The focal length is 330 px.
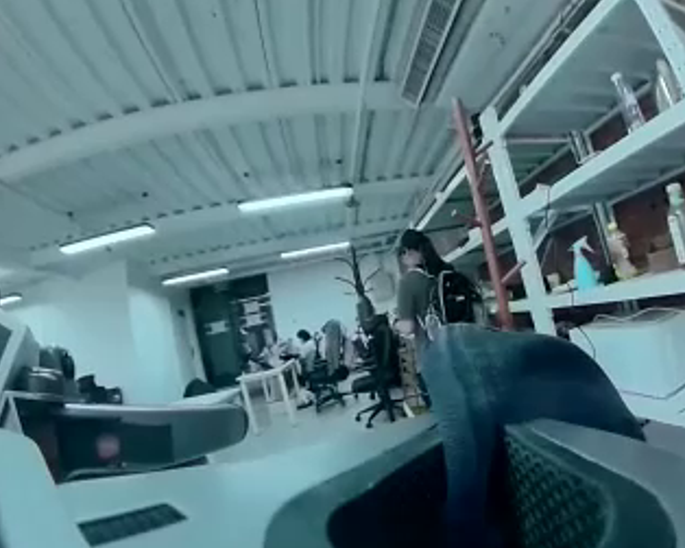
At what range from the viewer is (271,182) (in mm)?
4101

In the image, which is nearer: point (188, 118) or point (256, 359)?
point (188, 118)

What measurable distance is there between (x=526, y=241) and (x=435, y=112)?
220.0 cm

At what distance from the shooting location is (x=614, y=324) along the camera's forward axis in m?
0.908

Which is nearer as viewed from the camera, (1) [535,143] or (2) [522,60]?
(1) [535,143]

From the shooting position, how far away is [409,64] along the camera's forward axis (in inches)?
77.56

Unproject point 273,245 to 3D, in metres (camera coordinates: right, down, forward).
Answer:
(-1.184, -0.475, 5.972)

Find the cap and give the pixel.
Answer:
(489, 413)

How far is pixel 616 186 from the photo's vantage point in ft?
3.323

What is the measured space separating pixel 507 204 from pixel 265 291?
5.338 metres

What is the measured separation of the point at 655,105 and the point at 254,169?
3.649 m

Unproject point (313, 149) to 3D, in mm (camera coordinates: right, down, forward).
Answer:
(-352, -1271, 3441)

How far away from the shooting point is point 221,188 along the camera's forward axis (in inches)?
159.76

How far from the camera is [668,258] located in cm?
62.6

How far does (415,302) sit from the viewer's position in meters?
1.809

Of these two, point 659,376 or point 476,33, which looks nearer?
point 659,376

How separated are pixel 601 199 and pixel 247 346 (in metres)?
4.705

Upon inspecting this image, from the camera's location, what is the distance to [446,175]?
361.3 cm
